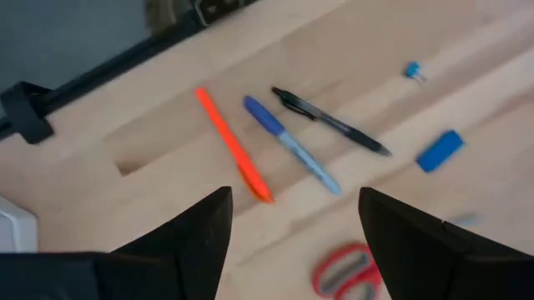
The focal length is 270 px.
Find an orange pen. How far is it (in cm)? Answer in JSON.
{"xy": [251, 175], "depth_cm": 27.8}
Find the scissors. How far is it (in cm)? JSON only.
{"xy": [347, 278], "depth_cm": 29.0}
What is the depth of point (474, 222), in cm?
29.7
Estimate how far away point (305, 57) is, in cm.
28.3
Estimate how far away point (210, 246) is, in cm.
7.8
